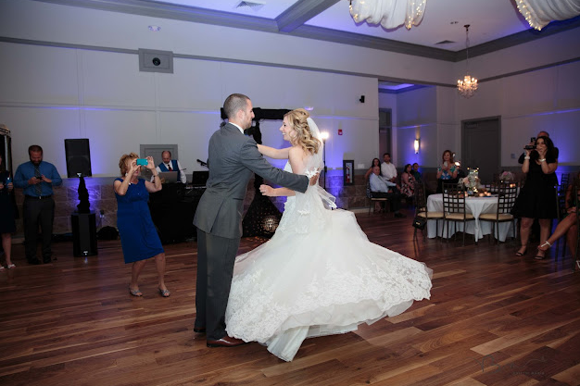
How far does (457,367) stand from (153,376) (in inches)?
76.4

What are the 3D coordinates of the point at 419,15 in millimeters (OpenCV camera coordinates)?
(1355, -1866, 4340)

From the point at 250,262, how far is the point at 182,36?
7.09 meters

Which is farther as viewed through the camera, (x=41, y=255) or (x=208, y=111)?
(x=208, y=111)

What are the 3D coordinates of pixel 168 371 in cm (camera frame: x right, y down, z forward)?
(-79, 116, 267)

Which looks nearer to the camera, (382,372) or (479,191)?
(382,372)

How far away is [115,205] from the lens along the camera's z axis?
8328mm

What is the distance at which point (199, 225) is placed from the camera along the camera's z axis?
282 centimetres

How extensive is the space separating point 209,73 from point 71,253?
4.72 meters

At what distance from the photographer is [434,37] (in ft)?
36.0

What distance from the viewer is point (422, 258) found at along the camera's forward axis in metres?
5.72

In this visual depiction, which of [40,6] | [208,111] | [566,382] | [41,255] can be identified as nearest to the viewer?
[566,382]

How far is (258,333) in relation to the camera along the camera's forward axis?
2.66 metres

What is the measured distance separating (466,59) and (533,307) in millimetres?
10499

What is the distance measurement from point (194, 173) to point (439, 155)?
796cm

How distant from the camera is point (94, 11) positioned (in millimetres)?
7940

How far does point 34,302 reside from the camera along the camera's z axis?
413cm

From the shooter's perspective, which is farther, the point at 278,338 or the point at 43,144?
the point at 43,144

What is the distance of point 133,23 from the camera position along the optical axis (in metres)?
8.28

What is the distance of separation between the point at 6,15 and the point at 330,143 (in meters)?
7.23

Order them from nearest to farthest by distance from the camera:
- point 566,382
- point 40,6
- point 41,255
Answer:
point 566,382
point 41,255
point 40,6

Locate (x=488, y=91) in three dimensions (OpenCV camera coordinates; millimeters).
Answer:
(5724, -2936, 11930)

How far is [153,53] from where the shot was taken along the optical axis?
8.50m
